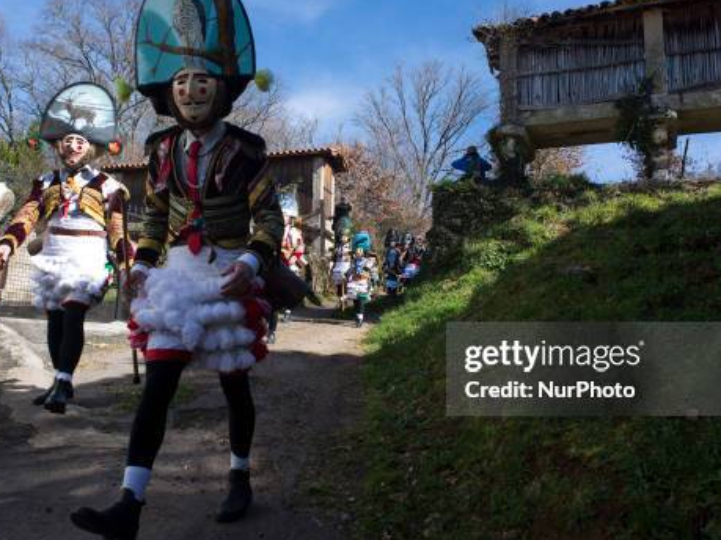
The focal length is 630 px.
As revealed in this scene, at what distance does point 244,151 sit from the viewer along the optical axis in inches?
131

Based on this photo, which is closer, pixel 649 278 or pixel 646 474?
pixel 646 474

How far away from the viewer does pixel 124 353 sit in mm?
7932

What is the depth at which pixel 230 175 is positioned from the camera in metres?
3.26

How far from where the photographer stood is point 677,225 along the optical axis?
7108 millimetres

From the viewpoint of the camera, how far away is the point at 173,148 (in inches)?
132

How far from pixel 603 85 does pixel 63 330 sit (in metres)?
12.4

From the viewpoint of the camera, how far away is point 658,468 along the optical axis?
2843 mm

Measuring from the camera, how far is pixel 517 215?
12.2m

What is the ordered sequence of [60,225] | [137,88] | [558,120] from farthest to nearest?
[558,120]
[60,225]
[137,88]

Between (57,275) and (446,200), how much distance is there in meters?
9.99

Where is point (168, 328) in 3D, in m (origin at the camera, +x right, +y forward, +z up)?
(-0.90, 2.95, -0.28)

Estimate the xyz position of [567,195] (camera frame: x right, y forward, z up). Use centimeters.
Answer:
(401, 1211, 145)

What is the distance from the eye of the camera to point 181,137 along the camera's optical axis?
11.1ft

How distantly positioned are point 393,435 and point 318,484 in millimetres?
997

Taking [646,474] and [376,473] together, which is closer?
[646,474]

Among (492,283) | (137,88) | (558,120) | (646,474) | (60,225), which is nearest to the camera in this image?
(646,474)

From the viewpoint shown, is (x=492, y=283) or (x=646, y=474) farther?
(x=492, y=283)

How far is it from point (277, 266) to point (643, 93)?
11.8m

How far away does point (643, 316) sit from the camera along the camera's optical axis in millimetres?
4468

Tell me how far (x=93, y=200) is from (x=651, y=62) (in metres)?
12.0

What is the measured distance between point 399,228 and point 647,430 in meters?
32.0

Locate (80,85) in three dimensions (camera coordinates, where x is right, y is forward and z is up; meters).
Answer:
(-2.36, 5.26, 1.56)
